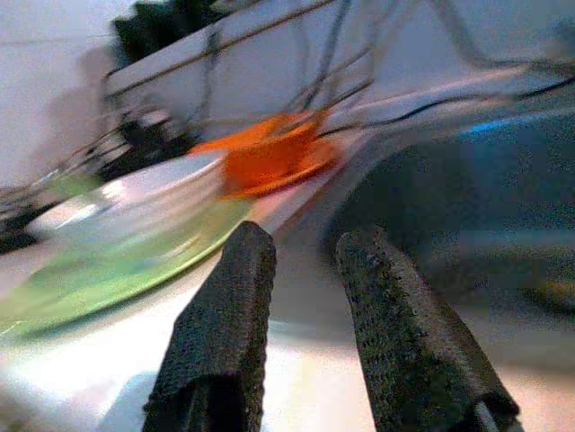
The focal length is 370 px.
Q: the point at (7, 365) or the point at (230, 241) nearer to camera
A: the point at (230, 241)
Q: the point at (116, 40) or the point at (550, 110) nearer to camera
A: the point at (550, 110)
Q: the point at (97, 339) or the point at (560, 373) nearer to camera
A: the point at (560, 373)
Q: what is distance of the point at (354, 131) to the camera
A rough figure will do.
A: 55 centimetres
